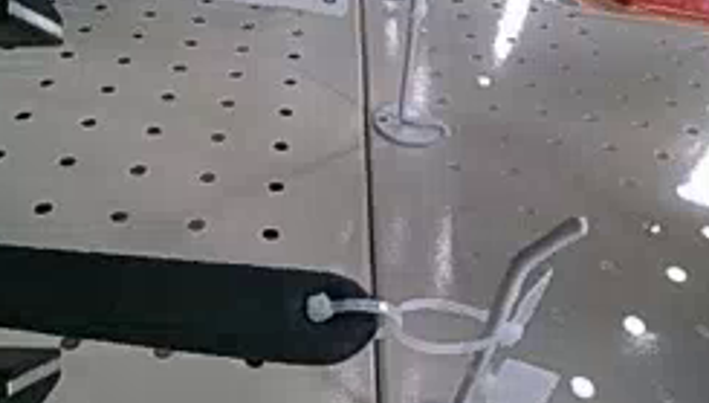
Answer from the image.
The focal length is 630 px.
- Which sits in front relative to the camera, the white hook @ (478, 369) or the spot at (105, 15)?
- the white hook @ (478, 369)
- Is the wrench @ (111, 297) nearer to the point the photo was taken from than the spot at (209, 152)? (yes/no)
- yes
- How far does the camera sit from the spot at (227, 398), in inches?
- It's 7.4 in away.
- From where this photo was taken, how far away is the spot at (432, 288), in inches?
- It's about 9.3 in away.
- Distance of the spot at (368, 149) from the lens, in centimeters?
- 29.9 cm.
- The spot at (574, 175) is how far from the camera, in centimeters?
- That's 30.7 cm.
